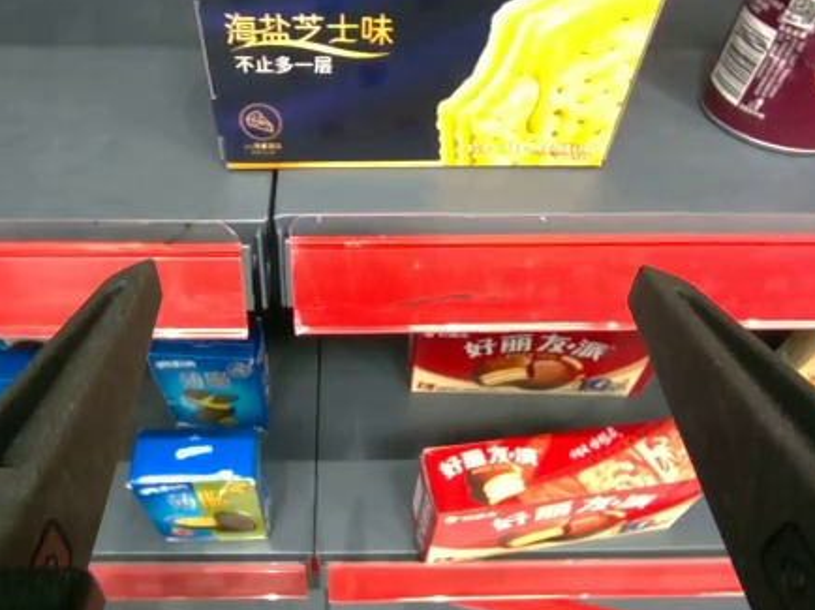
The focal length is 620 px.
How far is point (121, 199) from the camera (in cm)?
24.8
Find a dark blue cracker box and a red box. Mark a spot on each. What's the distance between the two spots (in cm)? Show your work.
Dark blue cracker box: pixel (198, 487), depth ≈ 47.2 cm
Red box: pixel (594, 365), depth ≈ 61.7 cm
Difference in the image plane ≈ 37.1 cm
Depth difference = 61.7 - 47.2 = 14.5 cm
Total distance = √(difference in the image plane² + depth difference²) = √(37.1² + 14.5²) = 39.8 cm
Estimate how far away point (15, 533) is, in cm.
6.6
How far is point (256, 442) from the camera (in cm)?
48.7
